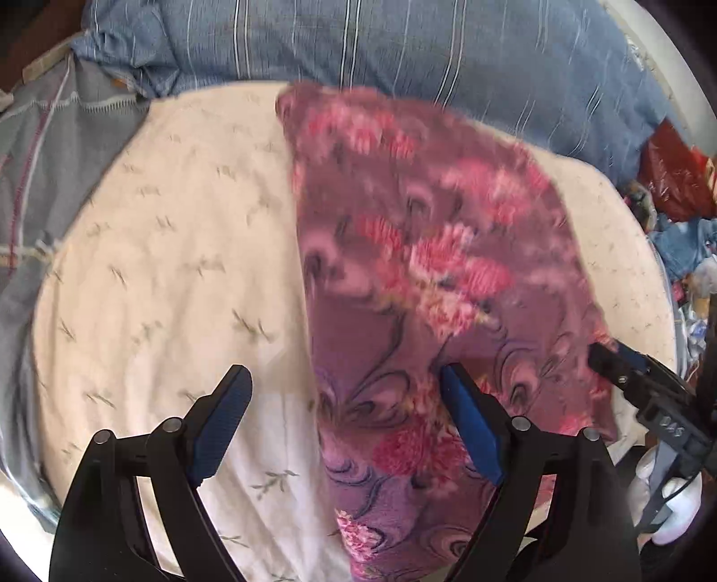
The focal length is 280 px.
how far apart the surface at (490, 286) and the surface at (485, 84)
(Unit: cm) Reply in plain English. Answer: Measured in 3D, the distance from the surface at (490, 286) to the surface at (485, 84) is 37.0 cm.
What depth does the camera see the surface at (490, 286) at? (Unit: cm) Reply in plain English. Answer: The range from the camera to the surface at (490, 286) is 11.7 cm.
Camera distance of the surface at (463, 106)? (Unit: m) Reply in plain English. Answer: From the lens, the surface at (463, 106) is about 0.314 m away.
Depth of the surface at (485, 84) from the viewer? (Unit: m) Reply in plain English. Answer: The depth of the surface at (485, 84) is 0.279 m.
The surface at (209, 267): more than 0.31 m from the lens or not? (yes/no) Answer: no
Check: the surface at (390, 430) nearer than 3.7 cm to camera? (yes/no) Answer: no
